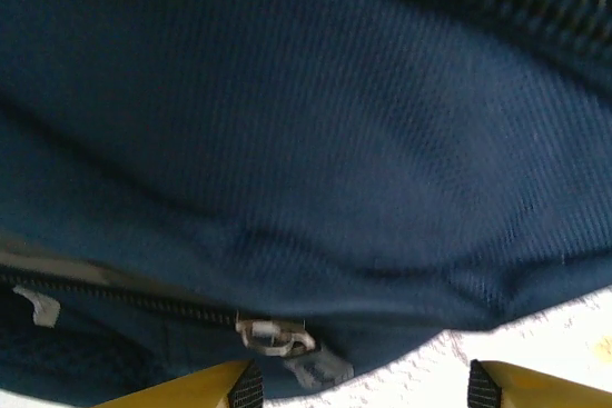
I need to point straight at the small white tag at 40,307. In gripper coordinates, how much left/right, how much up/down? left: 11.9 cm; down: 2.5 cm
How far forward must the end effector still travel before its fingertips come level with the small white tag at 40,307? 5.9 cm
